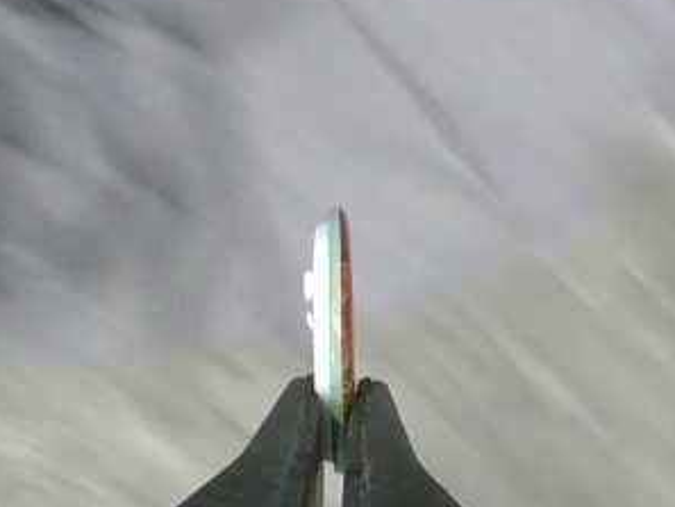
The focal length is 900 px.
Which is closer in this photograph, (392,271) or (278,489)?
(278,489)

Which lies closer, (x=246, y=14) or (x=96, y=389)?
(x=246, y=14)

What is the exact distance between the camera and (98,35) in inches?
13.12

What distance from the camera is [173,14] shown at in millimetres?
332

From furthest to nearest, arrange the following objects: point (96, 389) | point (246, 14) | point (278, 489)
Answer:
point (96, 389), point (246, 14), point (278, 489)

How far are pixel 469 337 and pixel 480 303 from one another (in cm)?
1.5

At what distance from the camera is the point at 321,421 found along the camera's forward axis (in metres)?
0.123

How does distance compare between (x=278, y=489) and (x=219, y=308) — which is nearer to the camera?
(x=278, y=489)

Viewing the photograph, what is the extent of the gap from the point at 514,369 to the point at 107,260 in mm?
169

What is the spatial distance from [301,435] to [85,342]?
0.259 meters

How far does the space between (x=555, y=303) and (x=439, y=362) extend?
2.11 inches

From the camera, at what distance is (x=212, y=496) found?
95mm

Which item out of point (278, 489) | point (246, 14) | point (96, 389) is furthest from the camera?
point (96, 389)

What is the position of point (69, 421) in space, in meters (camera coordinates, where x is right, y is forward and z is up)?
(-0.109, 0.365, -0.069)

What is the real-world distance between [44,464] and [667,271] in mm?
268

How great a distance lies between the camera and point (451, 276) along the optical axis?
1.179 ft

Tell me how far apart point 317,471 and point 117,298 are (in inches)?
10.15

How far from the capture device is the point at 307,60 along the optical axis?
34.3 cm

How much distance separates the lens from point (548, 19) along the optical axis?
349 millimetres

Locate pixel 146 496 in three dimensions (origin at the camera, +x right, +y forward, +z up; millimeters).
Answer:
(-79, 369, -101)

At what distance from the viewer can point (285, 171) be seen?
350 millimetres

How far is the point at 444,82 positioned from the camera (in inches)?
13.73

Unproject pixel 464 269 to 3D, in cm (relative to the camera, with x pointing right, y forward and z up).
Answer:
(5.1, 35.9, -0.7)
